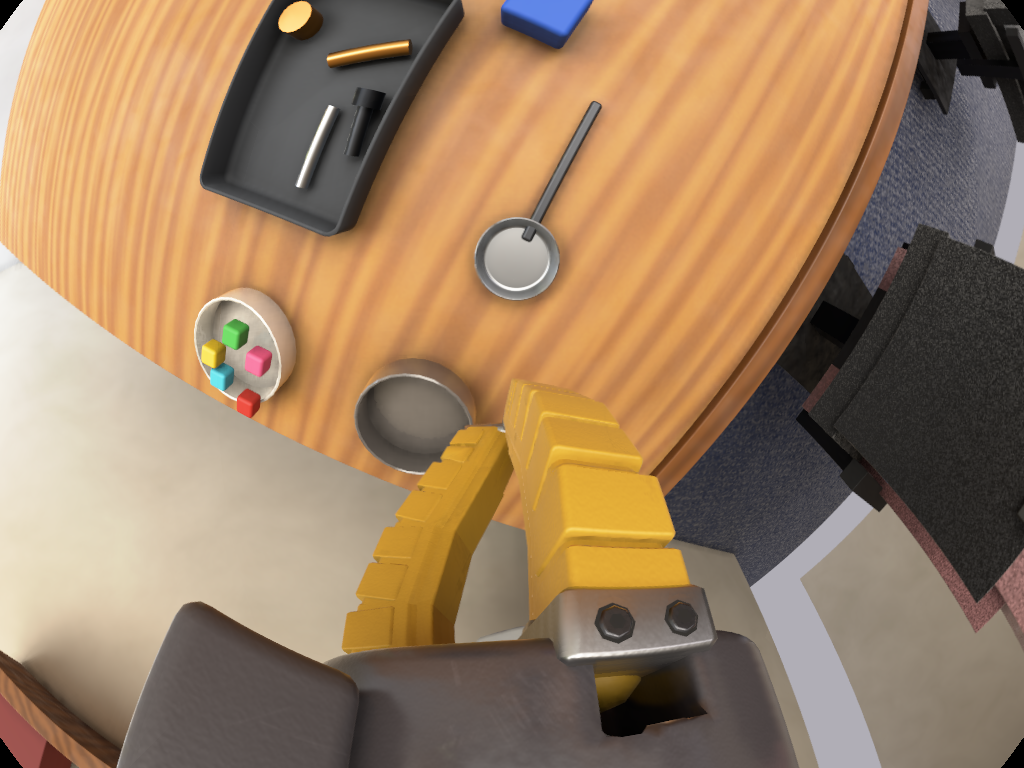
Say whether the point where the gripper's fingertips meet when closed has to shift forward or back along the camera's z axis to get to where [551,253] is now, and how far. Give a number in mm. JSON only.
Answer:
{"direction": "forward", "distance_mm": 98}

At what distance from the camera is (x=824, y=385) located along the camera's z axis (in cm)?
73.2

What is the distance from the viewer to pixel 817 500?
1554 millimetres

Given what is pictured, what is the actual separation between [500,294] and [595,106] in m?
0.145

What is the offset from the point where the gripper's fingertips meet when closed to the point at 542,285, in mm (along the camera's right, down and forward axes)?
(17, -85, 105)

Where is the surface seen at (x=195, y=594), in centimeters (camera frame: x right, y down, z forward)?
(-67.6, 45.0, 50.6)

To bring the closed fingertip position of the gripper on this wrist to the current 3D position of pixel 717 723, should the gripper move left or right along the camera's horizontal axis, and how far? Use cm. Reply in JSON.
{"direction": "right", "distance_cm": 1.9}

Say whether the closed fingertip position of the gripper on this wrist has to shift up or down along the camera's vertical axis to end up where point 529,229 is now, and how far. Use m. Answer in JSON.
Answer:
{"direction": "up", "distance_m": 0.119}

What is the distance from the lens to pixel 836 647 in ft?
4.724

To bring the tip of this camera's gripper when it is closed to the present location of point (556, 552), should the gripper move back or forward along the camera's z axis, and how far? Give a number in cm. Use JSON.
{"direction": "back", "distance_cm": 9.3}

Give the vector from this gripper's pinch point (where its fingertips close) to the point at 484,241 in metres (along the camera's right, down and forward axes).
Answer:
(-0.021, -0.111, 0.091)

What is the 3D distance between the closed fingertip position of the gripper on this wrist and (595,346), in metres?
0.161

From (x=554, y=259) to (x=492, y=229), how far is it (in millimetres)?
45

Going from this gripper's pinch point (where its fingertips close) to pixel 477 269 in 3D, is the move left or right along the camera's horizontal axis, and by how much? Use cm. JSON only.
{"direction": "left", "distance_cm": 2.6}

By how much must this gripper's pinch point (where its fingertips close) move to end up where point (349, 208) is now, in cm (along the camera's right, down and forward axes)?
(-10.3, -12.7, 5.9)

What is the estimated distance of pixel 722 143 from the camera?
0.666ft

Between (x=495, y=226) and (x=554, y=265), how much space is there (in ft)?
0.153

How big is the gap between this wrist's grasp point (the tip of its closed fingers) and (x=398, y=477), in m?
0.243

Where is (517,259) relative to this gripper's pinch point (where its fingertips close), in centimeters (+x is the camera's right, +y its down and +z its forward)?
(0.1, -10.2, 10.1)

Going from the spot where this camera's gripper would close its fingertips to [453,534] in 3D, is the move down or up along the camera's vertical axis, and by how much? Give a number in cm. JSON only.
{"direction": "down", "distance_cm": 2.3}
